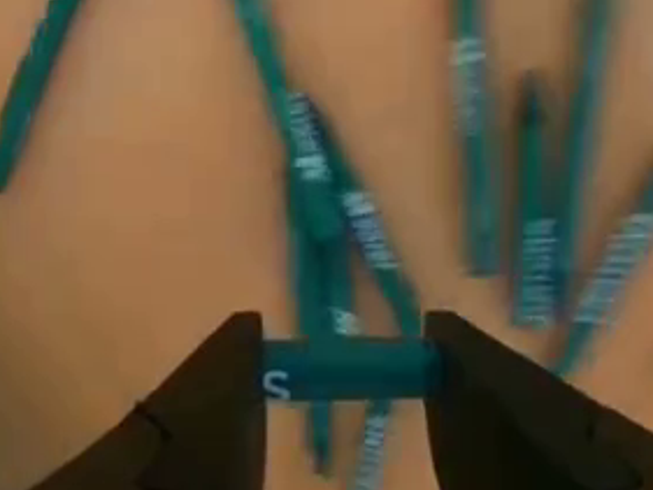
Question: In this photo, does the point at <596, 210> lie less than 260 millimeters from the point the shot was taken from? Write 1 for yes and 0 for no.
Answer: 1

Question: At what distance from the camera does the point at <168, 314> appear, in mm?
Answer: 206 millimeters

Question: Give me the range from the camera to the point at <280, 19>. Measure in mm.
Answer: 187 millimeters

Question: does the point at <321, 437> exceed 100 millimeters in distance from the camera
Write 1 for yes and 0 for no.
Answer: 1

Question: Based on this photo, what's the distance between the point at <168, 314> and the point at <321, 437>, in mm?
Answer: 55 millimeters

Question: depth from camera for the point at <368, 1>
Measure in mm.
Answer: 186 millimeters

